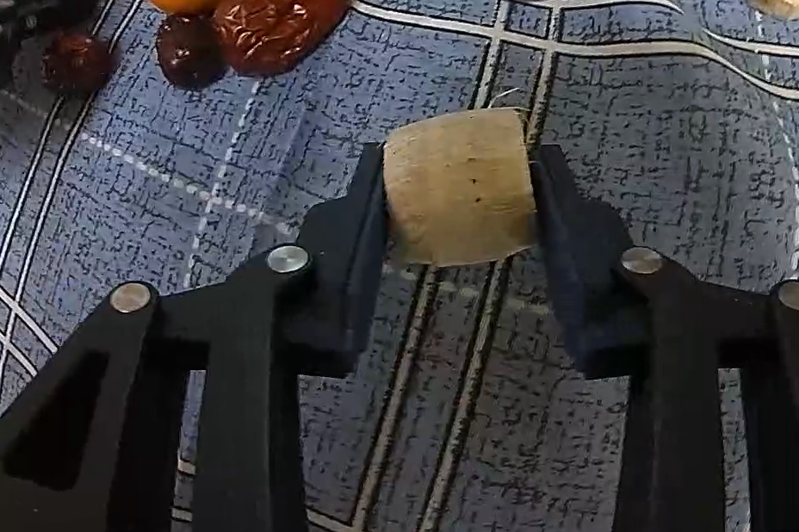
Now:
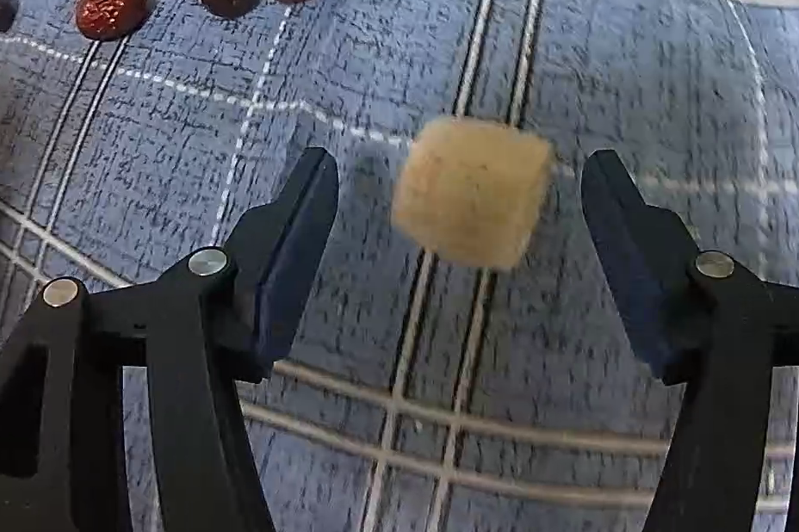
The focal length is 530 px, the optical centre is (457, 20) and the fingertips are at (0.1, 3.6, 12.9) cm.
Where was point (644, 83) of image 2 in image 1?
[662, 208]
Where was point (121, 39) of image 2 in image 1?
[86, 97]
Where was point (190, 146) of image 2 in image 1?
[149, 237]
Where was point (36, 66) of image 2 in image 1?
[6, 117]
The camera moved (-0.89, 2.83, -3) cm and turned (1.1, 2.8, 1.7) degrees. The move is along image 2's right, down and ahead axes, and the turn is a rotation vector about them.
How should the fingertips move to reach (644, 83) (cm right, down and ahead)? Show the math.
In image 1: (662, 208)
Lens distortion: too large to triangulate
Estimated depth ≈ 14.7 cm
Right of the camera ≈ 5.5 cm
Down from the camera ≈ 1.8 cm
Offset = (right, down, depth) − fingertips = (5.5, 1.8, 14.7) − (0.1, 3.6, 12.9) = (5.4, -1.8, 1.8) cm
Between the fingers? no
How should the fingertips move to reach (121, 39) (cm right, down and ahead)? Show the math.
In image 1: (86, 97)
Lens distortion: too large to triangulate
Estimated depth ≈ 18.0 cm
Right of the camera ≈ -13.3 cm
Down from the camera ≈ 0.7 cm
Offset = (right, down, depth) − fingertips = (-13.3, 0.7, 18.0) − (0.1, 3.6, 12.9) = (-13.4, -2.9, 5.1) cm
Between the fingers? no
